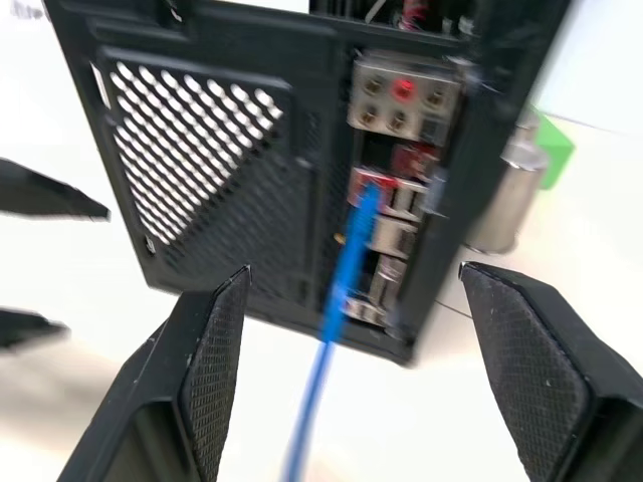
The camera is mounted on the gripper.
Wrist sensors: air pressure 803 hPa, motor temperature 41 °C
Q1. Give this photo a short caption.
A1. Blue cable at a computer's rear ports

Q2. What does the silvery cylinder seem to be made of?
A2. Shiny metal

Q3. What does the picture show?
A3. A gripper's dark fingers are in front of a black computer case with a row of ports, and a bright blue cable runs up to one of them on a white surface.

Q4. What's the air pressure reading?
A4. The air pressure reading is 803 hPa.

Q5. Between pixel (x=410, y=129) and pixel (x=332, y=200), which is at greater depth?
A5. pixel (x=332, y=200)

